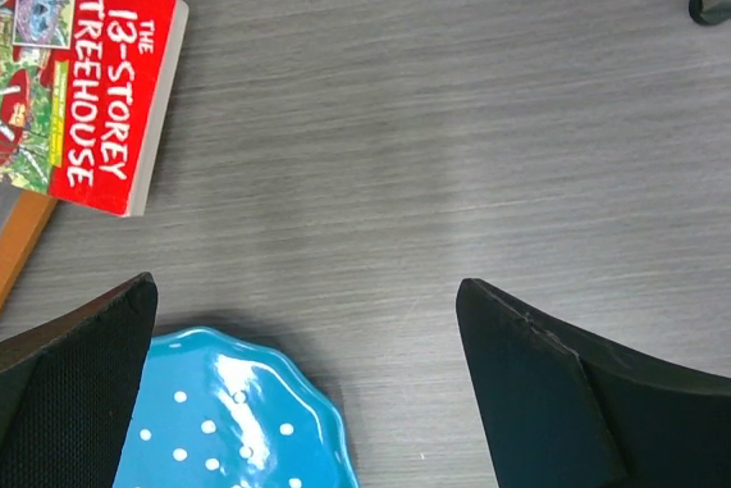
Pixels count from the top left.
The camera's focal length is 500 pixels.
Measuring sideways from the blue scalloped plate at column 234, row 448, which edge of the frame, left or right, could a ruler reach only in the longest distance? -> right
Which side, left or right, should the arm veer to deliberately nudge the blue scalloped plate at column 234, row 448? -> left
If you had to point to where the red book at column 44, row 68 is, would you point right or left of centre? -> left
